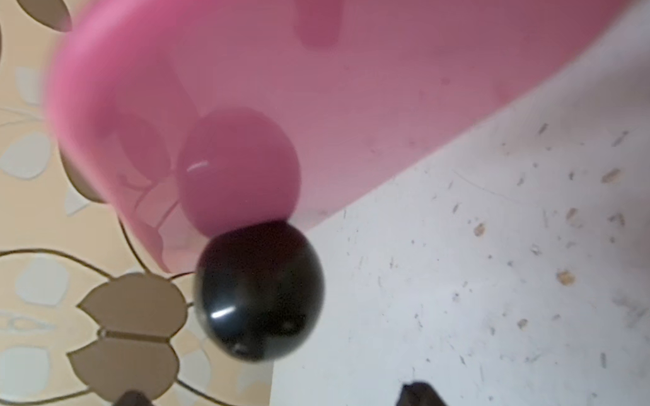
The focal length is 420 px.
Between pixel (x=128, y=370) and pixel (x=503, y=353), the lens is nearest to pixel (x=503, y=353).
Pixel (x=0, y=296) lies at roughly 48.3 cm from the camera.
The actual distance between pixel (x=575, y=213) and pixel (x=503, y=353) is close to 5.6 cm.
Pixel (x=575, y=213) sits 14.9 cm from the camera.
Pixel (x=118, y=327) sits 52.7 cm from the camera.
